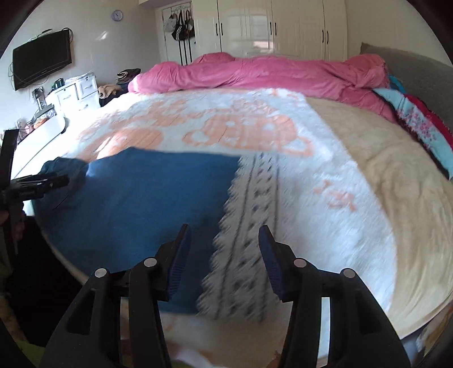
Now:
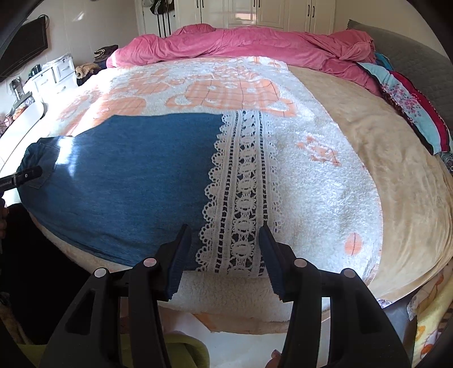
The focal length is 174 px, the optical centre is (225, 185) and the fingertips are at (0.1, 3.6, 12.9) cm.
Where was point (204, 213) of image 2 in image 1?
[210, 262]
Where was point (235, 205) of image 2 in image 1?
[243, 255]
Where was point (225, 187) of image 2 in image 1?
[235, 235]
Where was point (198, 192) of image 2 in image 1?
[208, 239]
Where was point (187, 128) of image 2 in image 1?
[202, 169]
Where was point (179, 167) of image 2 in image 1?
[191, 211]
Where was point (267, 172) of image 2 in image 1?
[280, 222]
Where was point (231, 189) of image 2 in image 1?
[240, 237]
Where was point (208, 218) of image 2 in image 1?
[213, 267]
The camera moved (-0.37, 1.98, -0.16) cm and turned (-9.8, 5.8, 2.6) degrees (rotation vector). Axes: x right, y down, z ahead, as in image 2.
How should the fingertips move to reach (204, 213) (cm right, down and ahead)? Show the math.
Match in image 1: (210, 262)
Lens distortion: too large to triangulate
Depth ~ 14.5 cm
Right of the camera = (x - centre x) * depth / focal length = (204 - 225) * 14.5 / 174 = -1.8 cm
Down from the camera = (y - centre y) * depth / focal length = (213 - 185) * 14.5 / 174 = 2.3 cm
Offset = (right, down, depth) - fingertips = (-1.8, 2.3, 14.5) - (0.1, 3.6, 12.9) = (-1.9, -1.3, 1.6) cm
If I closed now, would that point be between the fingertips? no
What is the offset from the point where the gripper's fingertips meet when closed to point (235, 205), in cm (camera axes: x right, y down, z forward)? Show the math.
Match in image 1: (243, 255)
Lens distortion: too large to triangulate
Depth ~ 14.3 cm
Right of the camera = (x - centre x) * depth / focal length = (235 - 225) * 14.3 / 174 = 0.8 cm
Down from the camera = (y - centre y) * depth / focal length = (205 - 185) * 14.3 / 174 = 1.6 cm
Offset = (right, down, depth) - fingertips = (0.8, 1.6, 14.3) - (0.1, 3.6, 12.9) = (0.7, -2.0, 1.4) cm
If I closed now, would that point be between the fingertips? no
